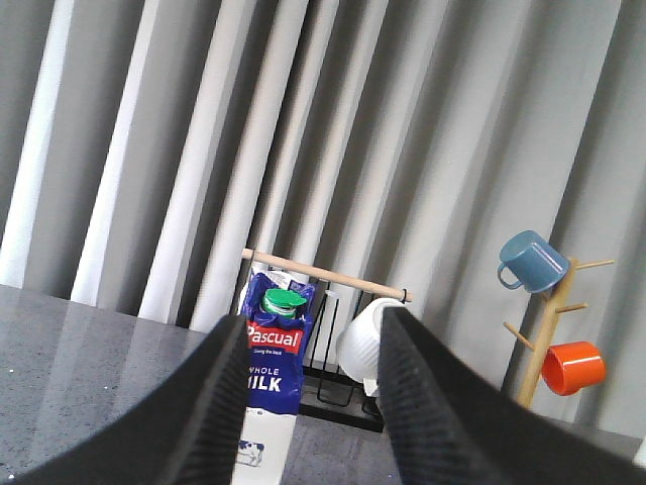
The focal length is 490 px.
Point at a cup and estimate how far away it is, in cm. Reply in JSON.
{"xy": [539, 267], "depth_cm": 74.4}
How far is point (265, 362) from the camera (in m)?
0.39
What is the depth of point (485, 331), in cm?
87.4
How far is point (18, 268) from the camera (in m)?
0.76
